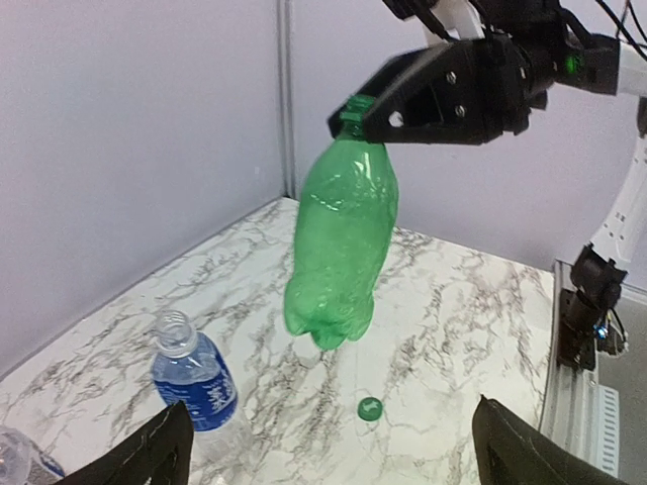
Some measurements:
What is the full left/right, up/down, forward/back move of the jaws toward the green bottle? No need to be exact. -> 1 centimetre right, 4 centimetres up and 12 centimetres forward, relative to the hand.
right shift needed to reach the green cap at (x=369, y=409)? Return a boolean. -> true
How far ahead of your fingertips is the green cap at (x=369, y=409), counting only the way the gripper faces? No need to be exact. -> It's 20 centimetres.
